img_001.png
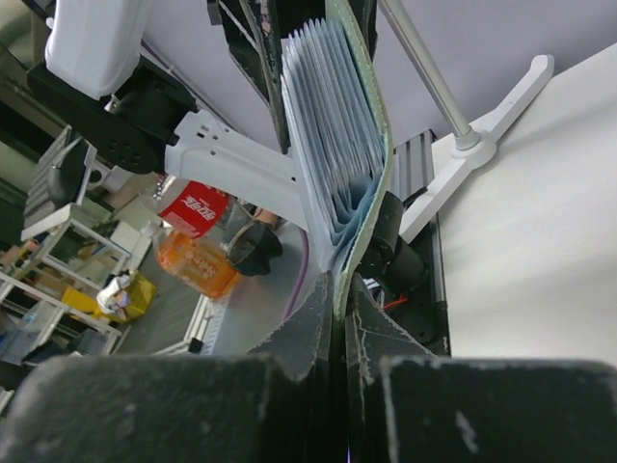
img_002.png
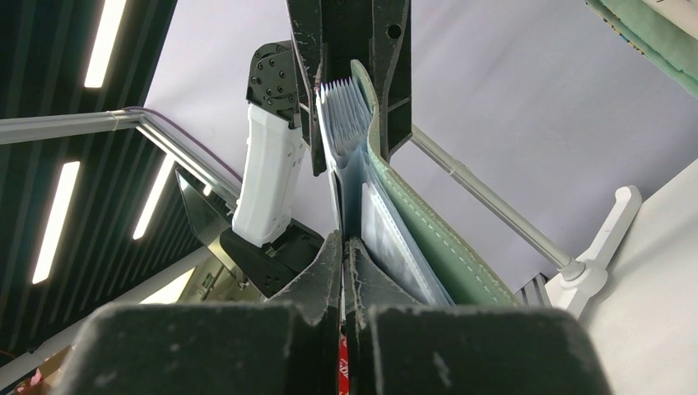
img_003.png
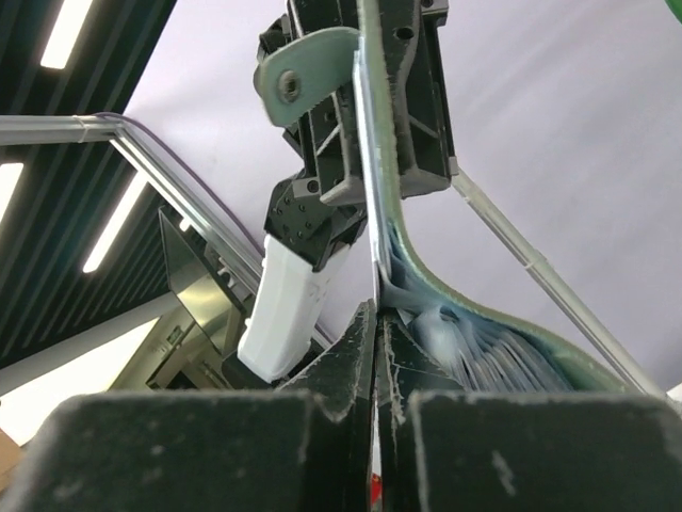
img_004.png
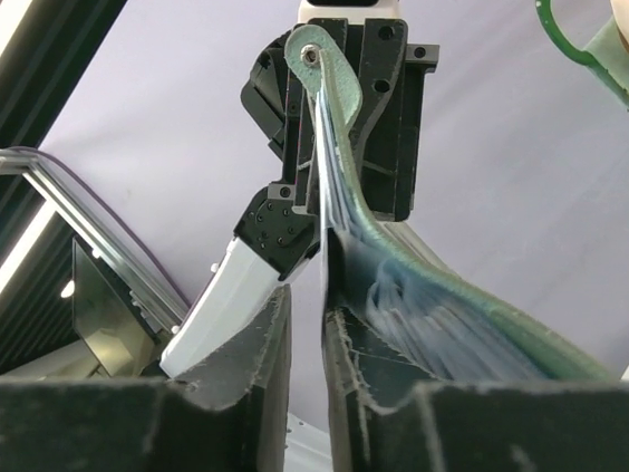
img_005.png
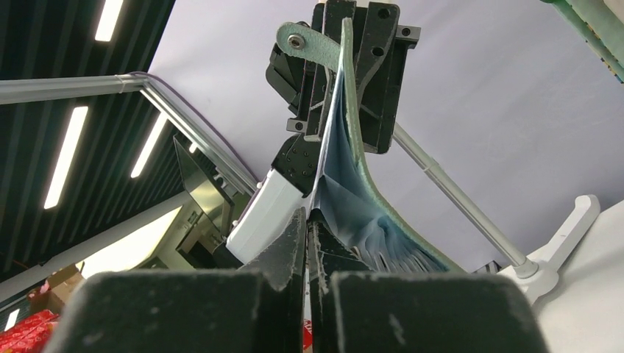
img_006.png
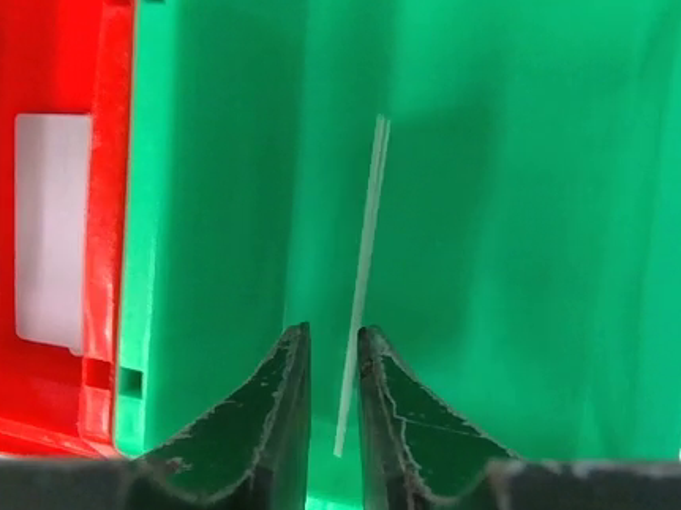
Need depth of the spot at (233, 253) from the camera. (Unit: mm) From where the picture was taken, the spot at (233, 253) is about 185 mm away.
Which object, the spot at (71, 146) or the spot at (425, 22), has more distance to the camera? Of the spot at (71, 146) and the spot at (425, 22), the more remote from the camera is the spot at (71, 146).
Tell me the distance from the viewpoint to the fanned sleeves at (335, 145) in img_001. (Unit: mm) From where the picture was taken, the fanned sleeves at (335, 145) in img_001 is about 120 mm away.
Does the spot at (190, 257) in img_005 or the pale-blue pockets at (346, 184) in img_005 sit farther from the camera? From the camera's viewpoint, the farther of the spot at (190, 257) in img_005 and the pale-blue pockets at (346, 184) in img_005 is the spot at (190, 257) in img_005.
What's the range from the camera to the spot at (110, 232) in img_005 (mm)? Looking through the camera, the spot at (110, 232) in img_005 is about 3941 mm away.
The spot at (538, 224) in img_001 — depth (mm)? The photo places the spot at (538, 224) in img_001 at a depth of 450 mm.
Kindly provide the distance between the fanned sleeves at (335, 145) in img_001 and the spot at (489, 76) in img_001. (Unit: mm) As the crow flies, the fanned sleeves at (335, 145) in img_001 to the spot at (489, 76) in img_001 is 628 mm.
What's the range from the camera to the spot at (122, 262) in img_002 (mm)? In camera coordinates, the spot at (122, 262) in img_002 has a depth of 3588 mm.
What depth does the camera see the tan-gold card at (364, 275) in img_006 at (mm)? The photo places the tan-gold card at (364, 275) in img_006 at a depth of 216 mm.
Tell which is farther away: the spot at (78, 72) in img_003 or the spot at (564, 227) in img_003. For the spot at (78, 72) in img_003 versus the spot at (564, 227) in img_003, the deeper object is the spot at (78, 72) in img_003.
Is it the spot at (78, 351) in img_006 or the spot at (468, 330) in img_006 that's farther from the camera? For the spot at (78, 351) in img_006 versus the spot at (468, 330) in img_006, the deeper object is the spot at (78, 351) in img_006.
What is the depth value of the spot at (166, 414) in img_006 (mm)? The distance from the camera to the spot at (166, 414) in img_006 comes out to 163 mm.
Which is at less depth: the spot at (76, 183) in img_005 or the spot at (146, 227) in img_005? Comparing how far the spot at (76, 183) in img_005 and the spot at (146, 227) in img_005 are from the camera, the nearer is the spot at (76, 183) in img_005.
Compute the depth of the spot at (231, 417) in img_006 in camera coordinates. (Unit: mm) Seen from the camera, the spot at (231, 417) in img_006 lies at a depth of 93 mm.
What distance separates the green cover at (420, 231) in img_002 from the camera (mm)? The green cover at (420, 231) in img_002 appears at a camera distance of 106 mm.
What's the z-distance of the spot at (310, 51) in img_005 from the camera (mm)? Along the camera's viewing axis, the spot at (310, 51) in img_005 is 181 mm out.
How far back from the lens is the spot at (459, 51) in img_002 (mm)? The camera is separated from the spot at (459, 51) in img_002 by 606 mm.
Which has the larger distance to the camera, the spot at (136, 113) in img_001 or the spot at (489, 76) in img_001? In terms of distance to the camera, between the spot at (136, 113) in img_001 and the spot at (489, 76) in img_001 the larger belongs to the spot at (489, 76) in img_001.
